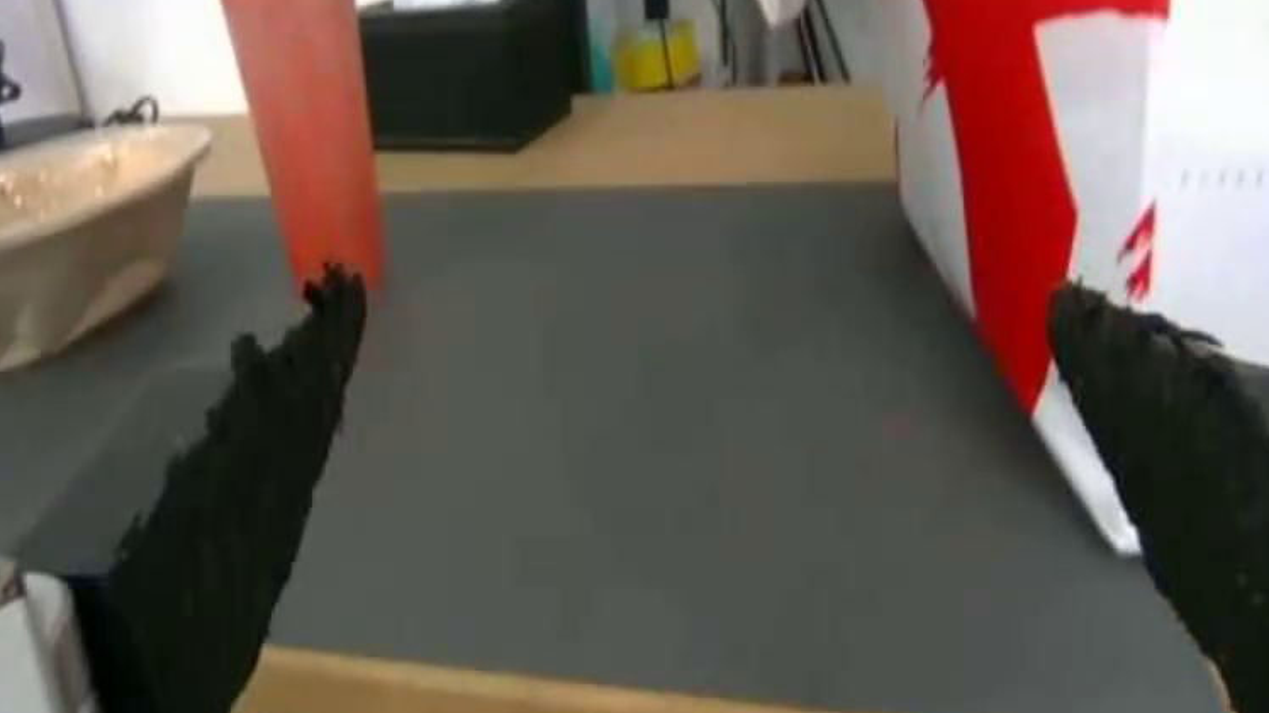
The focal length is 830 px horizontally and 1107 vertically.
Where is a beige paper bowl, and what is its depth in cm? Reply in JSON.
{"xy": [16, 235], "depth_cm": 42.2}
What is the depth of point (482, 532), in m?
0.320
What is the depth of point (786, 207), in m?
0.576
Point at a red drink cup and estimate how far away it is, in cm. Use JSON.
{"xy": [294, 102], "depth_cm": 46.6}
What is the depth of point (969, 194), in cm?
31.3
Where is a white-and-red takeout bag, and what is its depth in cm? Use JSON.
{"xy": [1183, 31], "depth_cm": 23.0}
